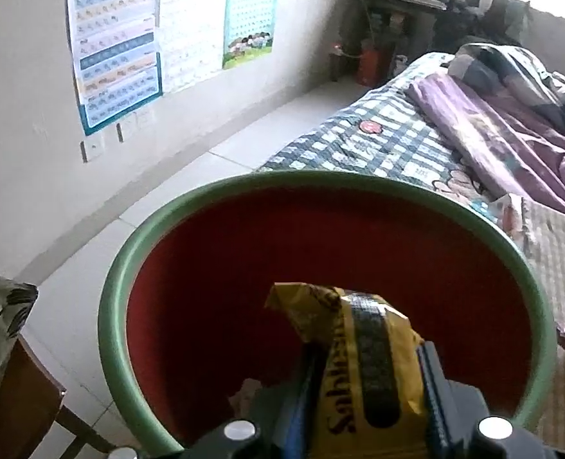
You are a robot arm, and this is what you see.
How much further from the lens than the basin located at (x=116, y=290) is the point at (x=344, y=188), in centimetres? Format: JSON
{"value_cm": 10.4}
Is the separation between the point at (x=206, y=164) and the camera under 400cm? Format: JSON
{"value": true}
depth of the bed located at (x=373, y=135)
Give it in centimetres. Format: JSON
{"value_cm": 110.2}
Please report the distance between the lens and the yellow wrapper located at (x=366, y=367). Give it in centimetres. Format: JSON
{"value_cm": 9.2}
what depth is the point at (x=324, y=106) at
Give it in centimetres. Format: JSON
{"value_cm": 232.5}
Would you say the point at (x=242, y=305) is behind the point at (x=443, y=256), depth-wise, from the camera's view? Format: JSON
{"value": true}
